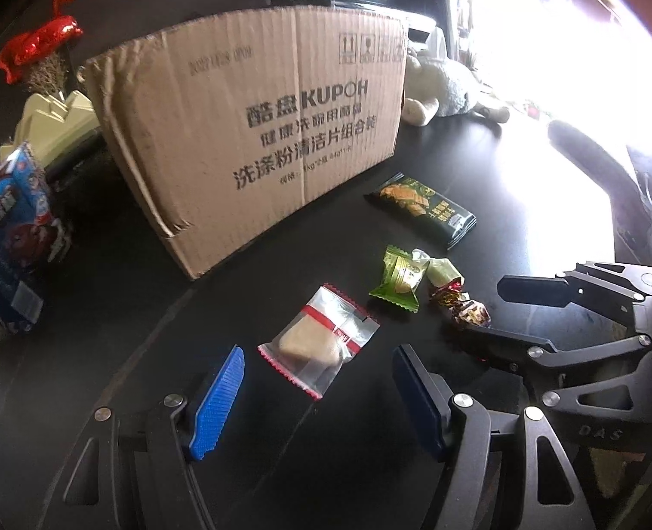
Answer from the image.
| depth reading for the cardboard box seen at 252,129 | 127 millimeters. |
| depth excess of the white plush sheep seen at 445,96 over the pale green candy seen at 439,267 | 164 millimeters. |
| the spot at pixel 478,245 camera range | 194 millimeters. |
| the spot at pixel 363,115 observed depth | 185 millimeters. |
| Euclidean the white plush sheep seen at 445,96–the foil-wrapped candy seen at 466,308 | 371 millimeters. |
| camera depth of the dark green cracker pack seen at 428,207 | 202 millimeters. |
| lens-to-foil-wrapped candy seen at 466,308 distance | 140 millimeters. |
